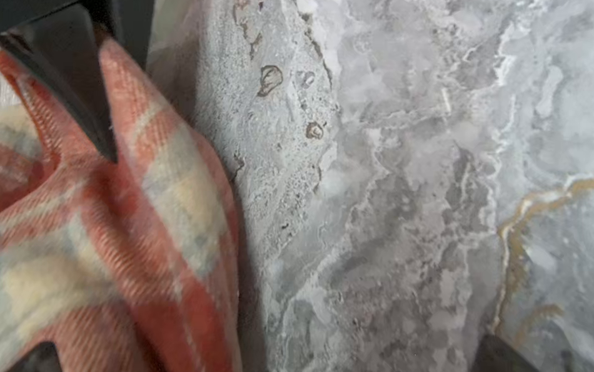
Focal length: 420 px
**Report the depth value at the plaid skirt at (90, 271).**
14.6 cm.

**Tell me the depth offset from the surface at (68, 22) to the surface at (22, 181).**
7.6 cm.

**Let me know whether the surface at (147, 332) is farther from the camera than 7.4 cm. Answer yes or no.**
Yes.

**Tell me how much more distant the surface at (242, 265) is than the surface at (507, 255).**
6.9 cm.

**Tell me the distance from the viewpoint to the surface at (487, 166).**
13.6 cm.

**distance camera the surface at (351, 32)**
16.2 cm.

